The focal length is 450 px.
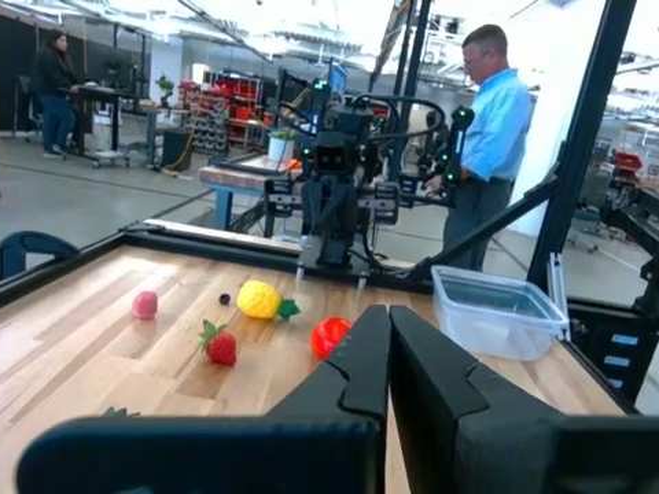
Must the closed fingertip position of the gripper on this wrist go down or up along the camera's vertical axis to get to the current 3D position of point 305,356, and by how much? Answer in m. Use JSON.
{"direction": "down", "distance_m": 0.106}

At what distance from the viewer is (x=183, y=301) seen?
0.61m

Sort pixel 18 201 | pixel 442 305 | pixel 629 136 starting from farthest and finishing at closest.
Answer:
pixel 629 136 > pixel 18 201 > pixel 442 305

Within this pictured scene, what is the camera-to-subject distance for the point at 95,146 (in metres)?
5.08

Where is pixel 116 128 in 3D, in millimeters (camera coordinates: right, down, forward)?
(-2304, -1286, 4945)

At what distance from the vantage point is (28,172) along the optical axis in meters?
4.55

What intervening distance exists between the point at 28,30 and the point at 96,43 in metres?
0.60

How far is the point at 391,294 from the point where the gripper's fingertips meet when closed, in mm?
650

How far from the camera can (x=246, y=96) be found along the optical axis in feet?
15.57

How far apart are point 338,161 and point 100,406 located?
425 mm

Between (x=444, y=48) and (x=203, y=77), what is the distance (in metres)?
2.51

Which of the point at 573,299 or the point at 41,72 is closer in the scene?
the point at 573,299

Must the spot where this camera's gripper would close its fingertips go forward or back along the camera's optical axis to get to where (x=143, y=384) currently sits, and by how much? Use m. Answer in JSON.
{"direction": "forward", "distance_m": 0.313}

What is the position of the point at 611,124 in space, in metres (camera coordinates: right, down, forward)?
(2.776, -1.208, 4.192)

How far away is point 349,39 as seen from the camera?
14.132 feet

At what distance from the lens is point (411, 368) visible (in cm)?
7.8

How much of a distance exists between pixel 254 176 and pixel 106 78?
3.94 metres

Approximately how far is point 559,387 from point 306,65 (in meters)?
4.46

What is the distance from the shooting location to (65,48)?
463.5 centimetres

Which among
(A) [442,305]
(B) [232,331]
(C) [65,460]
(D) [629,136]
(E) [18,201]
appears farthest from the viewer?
(D) [629,136]

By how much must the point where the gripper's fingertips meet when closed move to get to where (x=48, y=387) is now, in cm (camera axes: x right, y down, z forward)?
(-26.1, 10.3, 29.0)

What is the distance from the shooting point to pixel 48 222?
3.20 metres

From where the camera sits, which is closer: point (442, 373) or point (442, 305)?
point (442, 373)

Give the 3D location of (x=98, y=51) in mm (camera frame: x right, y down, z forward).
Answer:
(-2398, -2035, 4752)

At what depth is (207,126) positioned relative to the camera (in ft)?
16.00

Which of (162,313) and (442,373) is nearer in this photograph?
(442,373)
